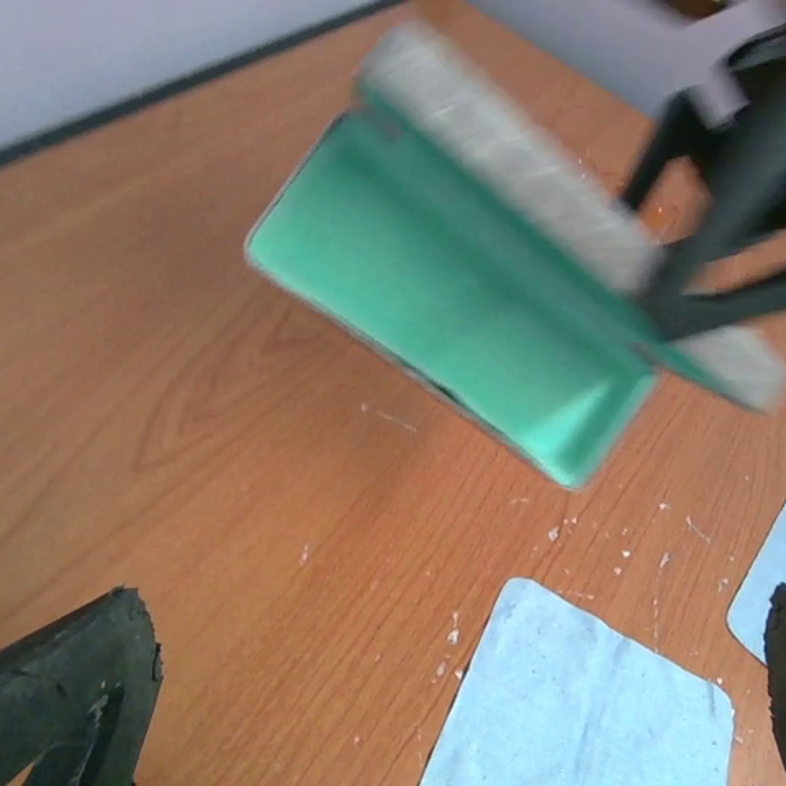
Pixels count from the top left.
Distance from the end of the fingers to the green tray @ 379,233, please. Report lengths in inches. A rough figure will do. 6
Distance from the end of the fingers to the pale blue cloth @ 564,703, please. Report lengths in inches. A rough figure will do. 9
